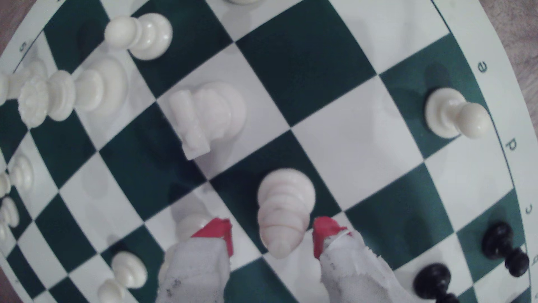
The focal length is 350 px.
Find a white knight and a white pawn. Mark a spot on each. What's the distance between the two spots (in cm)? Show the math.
White knight: at (208, 116), depth ~ 9.8 cm
White pawn: at (457, 116), depth ~ 9.8 cm
Offset across the image ~ 7.8 cm
Depth offset = 9.8 - 9.8 = 0.0 cm
Straight-line distance = sqrt(offset across the image**2 + depth offset**2) = sqrt(7.8**2 + 0.0**2) = 7.8 cm
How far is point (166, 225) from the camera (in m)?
0.14
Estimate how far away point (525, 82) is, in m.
0.11
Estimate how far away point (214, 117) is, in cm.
10.1
